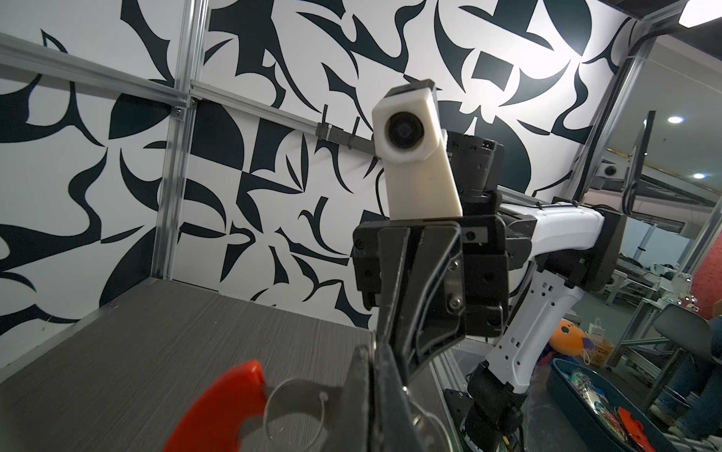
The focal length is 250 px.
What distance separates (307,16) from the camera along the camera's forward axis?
1.879 feet

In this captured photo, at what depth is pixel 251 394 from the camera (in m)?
0.110

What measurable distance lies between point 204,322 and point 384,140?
608mm

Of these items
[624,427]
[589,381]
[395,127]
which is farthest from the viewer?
[589,381]

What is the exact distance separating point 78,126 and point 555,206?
0.767m

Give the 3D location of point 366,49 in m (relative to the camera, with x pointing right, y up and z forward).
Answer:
(0.013, 0.397, 0.593)

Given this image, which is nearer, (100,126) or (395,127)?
(395,127)

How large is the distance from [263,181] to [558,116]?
2.612 ft

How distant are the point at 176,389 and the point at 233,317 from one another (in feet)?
0.615

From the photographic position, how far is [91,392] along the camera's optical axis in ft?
1.291

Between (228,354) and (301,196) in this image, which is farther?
(301,196)

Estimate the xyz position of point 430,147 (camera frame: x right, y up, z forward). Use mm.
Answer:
(38, 40, 134)

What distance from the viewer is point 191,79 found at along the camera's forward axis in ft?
1.912

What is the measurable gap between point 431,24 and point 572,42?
0.366m

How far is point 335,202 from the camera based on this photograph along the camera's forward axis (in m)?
0.685

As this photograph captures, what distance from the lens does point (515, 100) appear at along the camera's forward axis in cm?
63.0

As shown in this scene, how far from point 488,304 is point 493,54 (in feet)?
2.232

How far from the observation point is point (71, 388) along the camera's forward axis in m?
0.392

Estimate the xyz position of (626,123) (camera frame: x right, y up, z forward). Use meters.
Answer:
(0.701, 0.253, 0.629)

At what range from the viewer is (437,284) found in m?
0.121

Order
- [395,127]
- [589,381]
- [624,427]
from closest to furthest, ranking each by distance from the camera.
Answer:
[395,127], [624,427], [589,381]

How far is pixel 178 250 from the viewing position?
70.5 centimetres

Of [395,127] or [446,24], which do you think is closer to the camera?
[395,127]
